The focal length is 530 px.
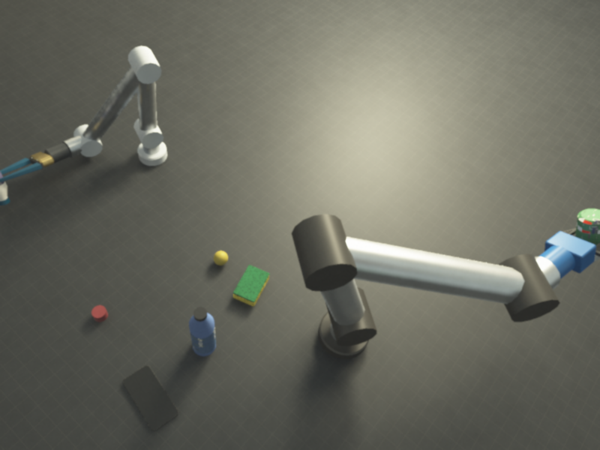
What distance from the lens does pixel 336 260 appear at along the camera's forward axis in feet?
3.076

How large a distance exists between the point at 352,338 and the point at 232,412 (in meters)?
0.334

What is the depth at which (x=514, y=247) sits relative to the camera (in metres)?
1.606

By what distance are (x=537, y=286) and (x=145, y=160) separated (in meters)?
1.150

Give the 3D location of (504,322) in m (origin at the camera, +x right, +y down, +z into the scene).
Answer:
(0.563, 0.268, 1.458)

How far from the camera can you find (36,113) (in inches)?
67.98

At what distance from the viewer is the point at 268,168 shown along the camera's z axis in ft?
5.548

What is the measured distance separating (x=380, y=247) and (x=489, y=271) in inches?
9.54

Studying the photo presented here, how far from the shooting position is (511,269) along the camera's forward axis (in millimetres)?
1099

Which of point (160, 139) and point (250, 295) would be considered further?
point (160, 139)

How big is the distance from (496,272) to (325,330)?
1.541 ft

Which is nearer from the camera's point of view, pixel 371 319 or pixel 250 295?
pixel 371 319

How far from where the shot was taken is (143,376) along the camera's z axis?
1270 mm

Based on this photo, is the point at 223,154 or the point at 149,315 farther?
the point at 223,154

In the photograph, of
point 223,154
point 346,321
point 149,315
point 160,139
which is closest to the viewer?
point 346,321

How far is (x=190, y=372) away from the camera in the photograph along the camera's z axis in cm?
129.4

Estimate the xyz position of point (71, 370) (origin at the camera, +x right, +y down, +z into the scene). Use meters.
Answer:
(-0.548, 0.350, 1.268)

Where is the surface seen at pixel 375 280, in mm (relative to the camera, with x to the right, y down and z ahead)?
(145, 107, 1017)

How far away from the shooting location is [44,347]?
129.4 centimetres

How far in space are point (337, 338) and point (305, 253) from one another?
1.199ft

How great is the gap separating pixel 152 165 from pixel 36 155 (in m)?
0.325

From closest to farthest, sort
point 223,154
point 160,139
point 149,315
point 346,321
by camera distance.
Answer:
1. point 346,321
2. point 149,315
3. point 160,139
4. point 223,154

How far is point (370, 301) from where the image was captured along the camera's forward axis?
145.5 cm
